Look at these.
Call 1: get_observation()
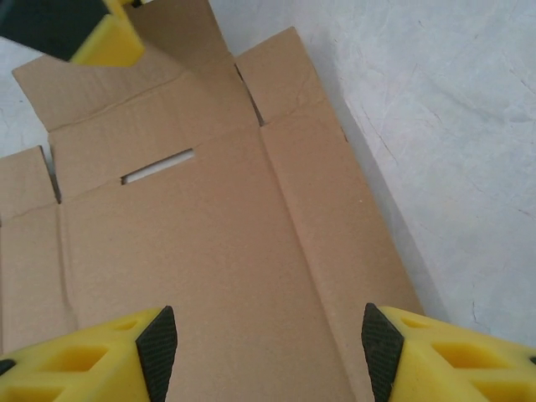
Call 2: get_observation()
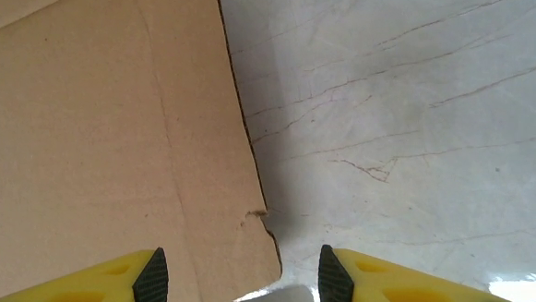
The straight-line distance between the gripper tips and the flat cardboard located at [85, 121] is 13.0 cm.
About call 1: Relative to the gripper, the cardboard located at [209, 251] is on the left.
